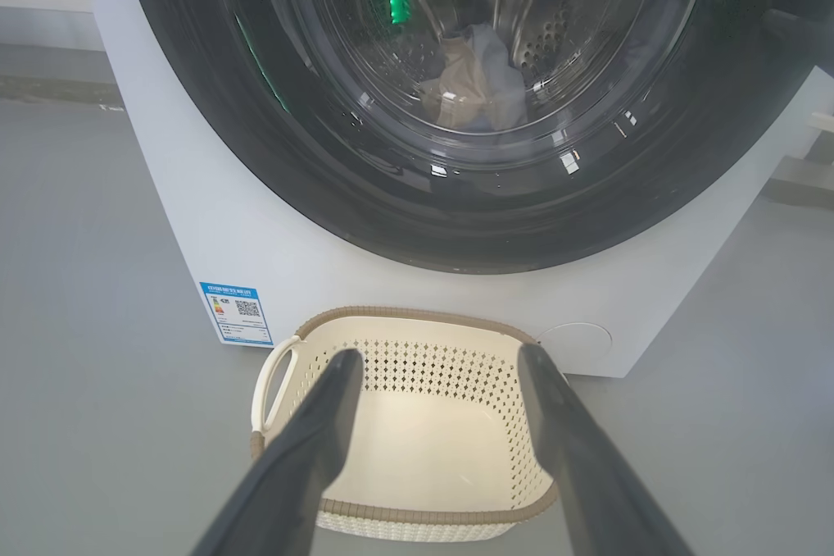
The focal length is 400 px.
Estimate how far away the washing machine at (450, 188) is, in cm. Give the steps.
Actual span ≈ 55.1 cm
Endpoints: (157, 188), (759, 188)
Span in the image = 759 - 157 = 602 px
Depth = focal length × actual span / span in the image = 400 × 55.1 / 602 = 36.6 cm
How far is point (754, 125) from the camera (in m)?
0.276
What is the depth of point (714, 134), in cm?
28.4
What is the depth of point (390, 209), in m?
0.345
